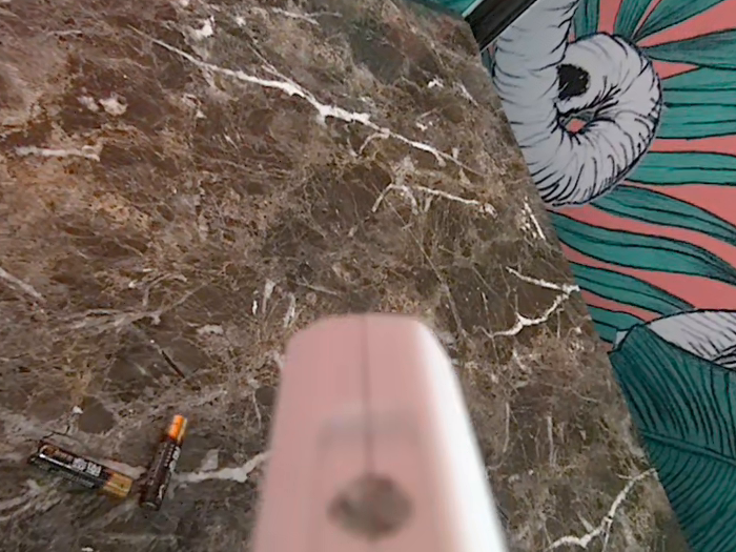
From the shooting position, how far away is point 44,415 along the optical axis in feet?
1.00

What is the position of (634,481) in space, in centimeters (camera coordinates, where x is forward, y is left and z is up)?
(60.8, -23.5, -17.0)

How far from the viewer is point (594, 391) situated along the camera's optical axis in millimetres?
630

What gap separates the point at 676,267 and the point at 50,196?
58.3 cm

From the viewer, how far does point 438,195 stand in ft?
1.95

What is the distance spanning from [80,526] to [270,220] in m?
0.21

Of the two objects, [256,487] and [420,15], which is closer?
[256,487]

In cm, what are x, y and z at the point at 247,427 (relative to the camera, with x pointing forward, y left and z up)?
(37.2, 6.4, -7.6)

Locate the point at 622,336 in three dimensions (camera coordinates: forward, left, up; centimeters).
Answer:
(74.4, -27.1, -6.2)

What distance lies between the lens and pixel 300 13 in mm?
571

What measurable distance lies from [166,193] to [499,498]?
0.943 feet

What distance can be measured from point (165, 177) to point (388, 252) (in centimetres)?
17.1

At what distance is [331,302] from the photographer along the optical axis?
45.5 centimetres

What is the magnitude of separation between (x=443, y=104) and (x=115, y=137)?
13.77 inches

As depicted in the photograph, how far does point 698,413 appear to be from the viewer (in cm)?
68.9

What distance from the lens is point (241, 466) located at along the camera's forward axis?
0.36 meters

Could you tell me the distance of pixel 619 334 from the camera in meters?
0.75

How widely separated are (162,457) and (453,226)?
334 millimetres

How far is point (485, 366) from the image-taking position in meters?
0.54
